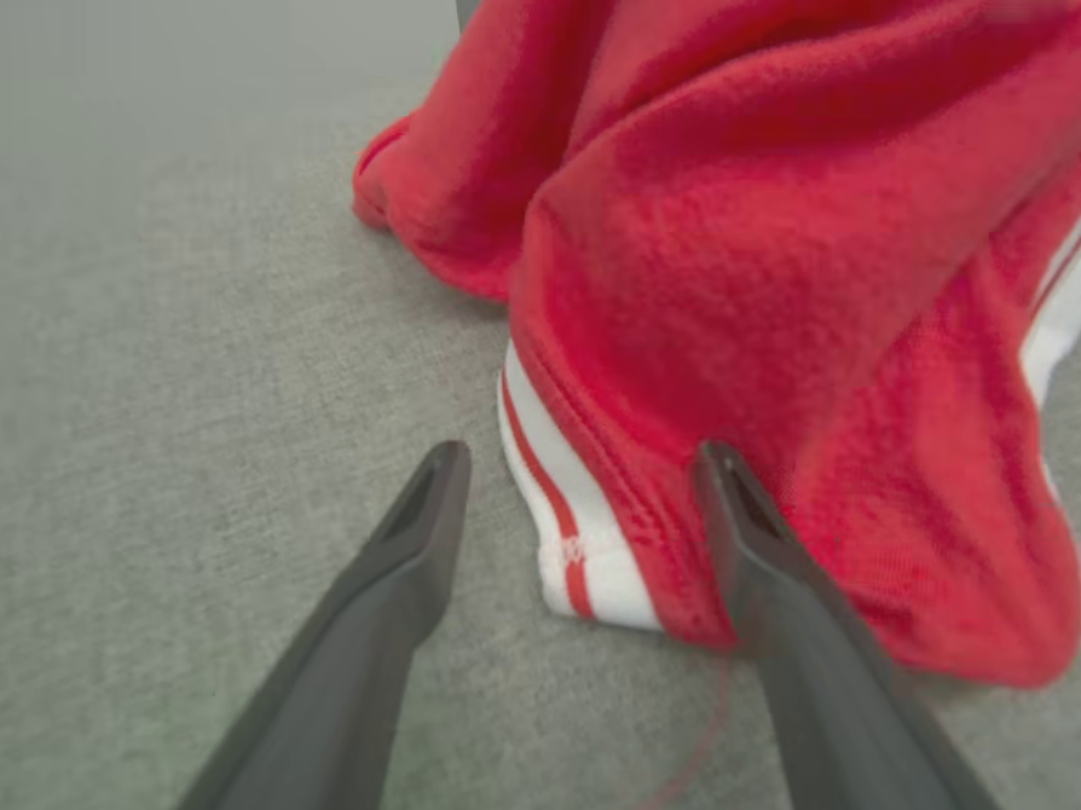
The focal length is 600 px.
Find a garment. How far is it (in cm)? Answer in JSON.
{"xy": [787, 201], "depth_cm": 8.4}
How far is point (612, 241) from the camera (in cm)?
9.3
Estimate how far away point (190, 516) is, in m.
0.111
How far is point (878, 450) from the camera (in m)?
0.096
